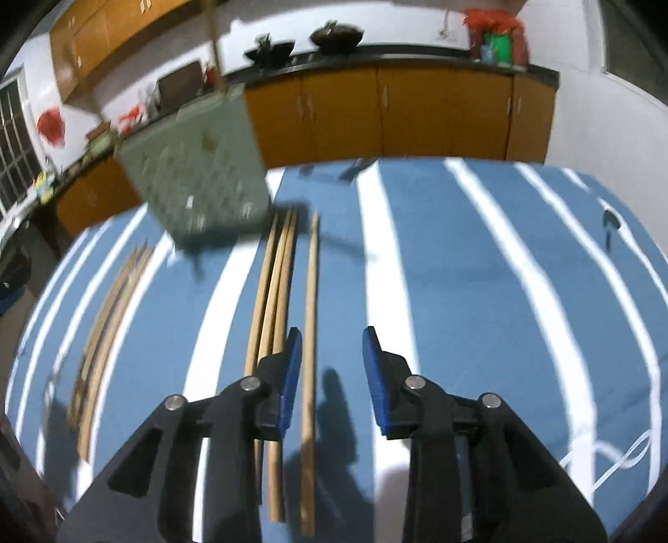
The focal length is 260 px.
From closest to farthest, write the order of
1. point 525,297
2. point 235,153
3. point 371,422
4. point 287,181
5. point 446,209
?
point 371,422, point 525,297, point 235,153, point 446,209, point 287,181

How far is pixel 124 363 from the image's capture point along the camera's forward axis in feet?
0.555

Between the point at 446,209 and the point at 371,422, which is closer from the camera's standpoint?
the point at 371,422

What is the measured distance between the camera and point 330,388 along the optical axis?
0.145 metres

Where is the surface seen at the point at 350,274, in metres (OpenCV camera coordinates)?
(0.015, 0.001, 0.206)

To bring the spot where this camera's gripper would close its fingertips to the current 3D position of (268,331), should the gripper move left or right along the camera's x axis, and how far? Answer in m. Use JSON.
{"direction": "left", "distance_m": 0.046}

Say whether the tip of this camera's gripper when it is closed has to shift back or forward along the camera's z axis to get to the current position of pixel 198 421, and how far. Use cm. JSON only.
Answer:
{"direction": "back", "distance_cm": 6.8}

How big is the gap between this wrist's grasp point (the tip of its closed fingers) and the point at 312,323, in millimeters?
50

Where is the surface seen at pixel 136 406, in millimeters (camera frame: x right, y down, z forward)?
(-158, 109, 140)

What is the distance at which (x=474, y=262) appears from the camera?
0.196 m

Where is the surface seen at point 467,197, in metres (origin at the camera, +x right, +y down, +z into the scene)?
(0.158, -0.087, 0.262)

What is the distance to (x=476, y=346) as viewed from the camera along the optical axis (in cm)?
14.7

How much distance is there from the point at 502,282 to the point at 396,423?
0.553ft

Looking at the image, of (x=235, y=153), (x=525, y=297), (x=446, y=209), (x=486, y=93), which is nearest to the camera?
(x=525, y=297)

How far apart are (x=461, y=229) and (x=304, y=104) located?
1245 mm

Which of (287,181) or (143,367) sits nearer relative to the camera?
(143,367)

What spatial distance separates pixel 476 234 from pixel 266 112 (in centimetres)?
132.6

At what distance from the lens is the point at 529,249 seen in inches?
7.69

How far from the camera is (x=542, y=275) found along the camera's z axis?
0.172 metres

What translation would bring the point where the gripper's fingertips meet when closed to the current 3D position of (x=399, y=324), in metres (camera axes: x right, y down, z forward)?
(0.045, -0.001, 0.039)

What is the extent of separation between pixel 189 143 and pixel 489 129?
158.8 centimetres

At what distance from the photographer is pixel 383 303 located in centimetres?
18.2

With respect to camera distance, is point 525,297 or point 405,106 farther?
point 405,106

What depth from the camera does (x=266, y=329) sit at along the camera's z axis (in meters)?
0.174

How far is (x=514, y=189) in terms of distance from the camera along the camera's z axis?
0.267 m

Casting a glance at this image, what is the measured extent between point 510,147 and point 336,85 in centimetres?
111.5

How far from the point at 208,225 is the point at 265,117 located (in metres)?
1.224
